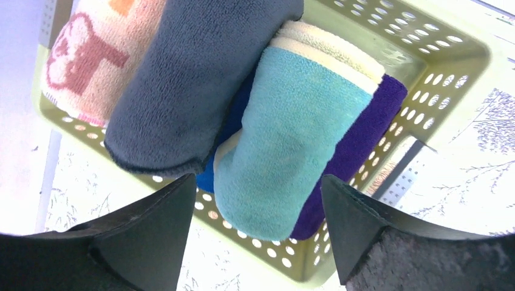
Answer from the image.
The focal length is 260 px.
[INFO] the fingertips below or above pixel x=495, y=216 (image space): above
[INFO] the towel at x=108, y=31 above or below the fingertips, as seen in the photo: above
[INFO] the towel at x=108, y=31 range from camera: 0.158 m
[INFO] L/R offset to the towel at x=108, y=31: left: 0.091 m
